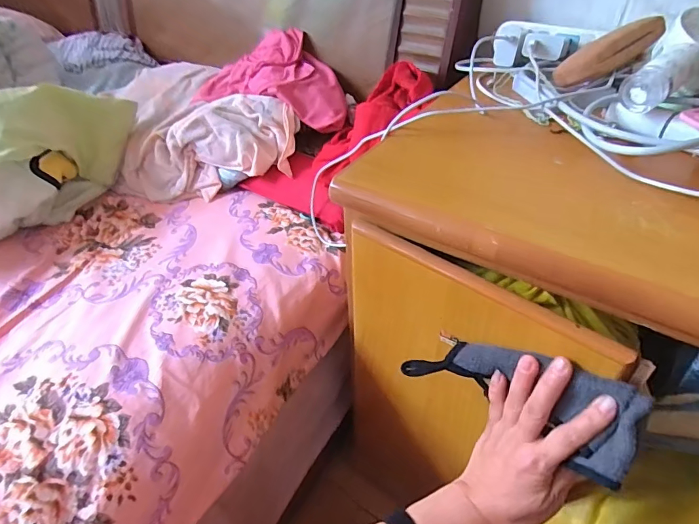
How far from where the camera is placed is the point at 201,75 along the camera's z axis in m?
0.90

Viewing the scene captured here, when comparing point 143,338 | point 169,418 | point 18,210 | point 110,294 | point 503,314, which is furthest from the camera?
point 18,210

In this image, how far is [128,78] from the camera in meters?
0.96

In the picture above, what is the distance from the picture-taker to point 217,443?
49.9 cm

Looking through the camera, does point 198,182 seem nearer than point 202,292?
No

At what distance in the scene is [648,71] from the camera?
1.406 ft

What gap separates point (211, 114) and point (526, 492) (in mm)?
658

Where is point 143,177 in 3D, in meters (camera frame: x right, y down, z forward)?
(-0.365, -0.150, 0.774)

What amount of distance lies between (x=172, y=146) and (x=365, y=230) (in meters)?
0.44

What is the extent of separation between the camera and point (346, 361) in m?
0.69

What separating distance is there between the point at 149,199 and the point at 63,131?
163mm

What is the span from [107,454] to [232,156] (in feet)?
1.49

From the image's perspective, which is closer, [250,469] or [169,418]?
[169,418]

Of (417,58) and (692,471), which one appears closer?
(692,471)

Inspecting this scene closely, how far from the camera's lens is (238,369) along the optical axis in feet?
1.70

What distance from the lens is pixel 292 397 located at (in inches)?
23.47

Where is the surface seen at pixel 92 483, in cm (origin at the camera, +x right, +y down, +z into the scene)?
(-24.6, 21.2, 42.0)

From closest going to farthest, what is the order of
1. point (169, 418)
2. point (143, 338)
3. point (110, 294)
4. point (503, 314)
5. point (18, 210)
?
1. point (503, 314)
2. point (169, 418)
3. point (143, 338)
4. point (110, 294)
5. point (18, 210)

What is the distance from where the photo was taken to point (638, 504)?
19.22 inches

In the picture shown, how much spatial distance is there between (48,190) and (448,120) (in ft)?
2.03

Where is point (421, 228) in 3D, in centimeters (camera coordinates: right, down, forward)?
(6.5, -3.0, 39.2)

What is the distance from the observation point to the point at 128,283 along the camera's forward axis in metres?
0.59

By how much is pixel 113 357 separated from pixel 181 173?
0.36 metres
